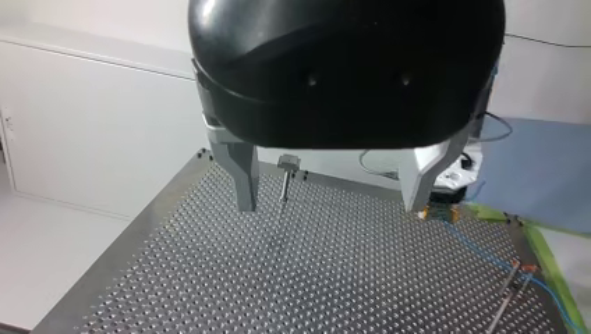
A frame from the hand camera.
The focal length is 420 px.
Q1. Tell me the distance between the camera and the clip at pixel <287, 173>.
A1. It's roughly 3.0 ft from the lens.

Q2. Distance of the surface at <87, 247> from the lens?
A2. 5.7 ft, roughly.

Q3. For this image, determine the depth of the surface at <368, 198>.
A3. I'd estimate 3.3 ft.

